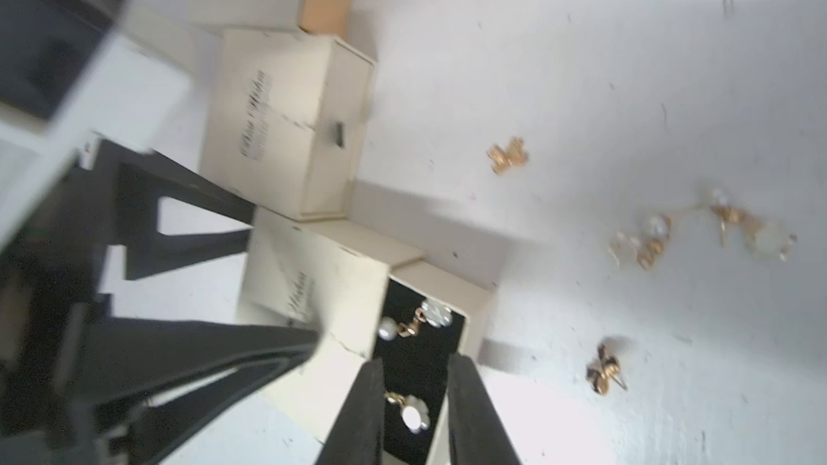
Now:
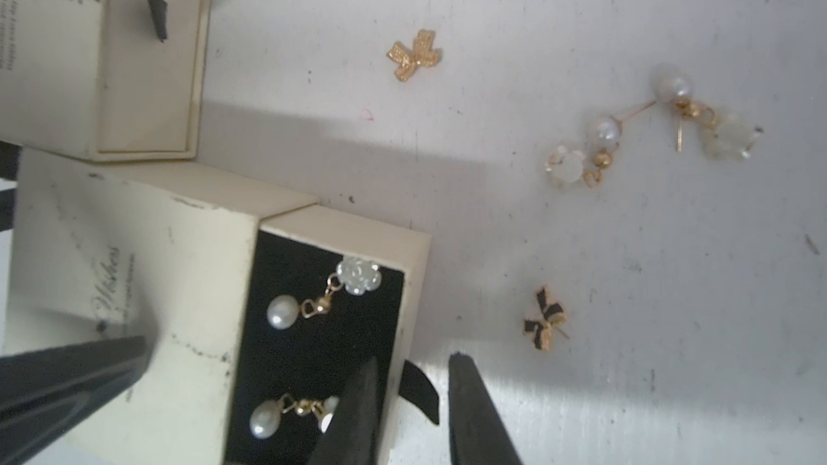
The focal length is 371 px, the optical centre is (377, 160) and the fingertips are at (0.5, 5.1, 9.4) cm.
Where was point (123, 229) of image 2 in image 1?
[308, 263]
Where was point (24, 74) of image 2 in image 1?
[266, 164]
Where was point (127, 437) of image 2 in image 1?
[296, 398]
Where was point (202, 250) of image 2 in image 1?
[355, 283]
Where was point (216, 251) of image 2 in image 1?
[363, 285]
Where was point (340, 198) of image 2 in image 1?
[446, 253]
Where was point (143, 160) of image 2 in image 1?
[321, 219]
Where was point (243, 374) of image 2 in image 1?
[368, 368]
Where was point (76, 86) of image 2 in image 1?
[294, 175]
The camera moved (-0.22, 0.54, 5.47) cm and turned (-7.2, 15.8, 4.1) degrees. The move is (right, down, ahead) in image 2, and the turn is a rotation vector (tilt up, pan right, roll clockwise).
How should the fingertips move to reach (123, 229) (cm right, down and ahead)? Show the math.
Match in image 1: (308, 263)
Lens distortion: small
Without the rotation = (308, 263) rotated by (7.2, -15.8, -4.1) degrees = (204, 230)
Shift in x = 204 - 123 = 81 px
Pixels from centre = 204 - 377 = -173 px
Depth = (focal length * move right - pixels from centre * move ahead) / shift = (371 * (-0.22) - (-173) * 5.47) / 81 = (-81.62 - (-946.31)) / 81 = 864.69 / 81 = 10.7 cm
Right of the camera = (x - centre x) * depth / focal length = (123 - 377) * 10.7 / 371 = -7.3 cm
Down from the camera = (y - centre y) * depth / focal length = (229 - 160) * 10.7 / 371 = 2.0 cm
Offset = (right, down, depth) - fingertips = (-7.3, 2.0, 10.7) - (0.5, 5.1, 9.4) = (-7.8, -3.1, 1.3) cm
Between the fingers? no
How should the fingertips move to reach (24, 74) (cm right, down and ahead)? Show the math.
Match in image 1: (266, 164)
Lens distortion: small
Without the rotation = (266, 164) rotated by (7.2, -15.8, -4.1) degrees = (139, 127)
Shift in x = 139 - 24 = 115 px
Pixels from centre = 139 - 377 = -238 px
Depth = (focal length * move right - pixels from centre * move ahead) / shift = (371 * (-0.22) - (-238) * 5.47) / 115 = (-81.62 - (-1301.86)) / 115 = 1220.24 / 115 = 10.6 cm
Right of the camera ~ -10.2 cm
Down from the camera ~ -2.3 cm
Offset = (right, down, depth) - fingertips = (-10.2, -2.3, 10.6) - (0.5, 5.1, 9.4) = (-10.7, -7.4, 1.2) cm
Between the fingers? no
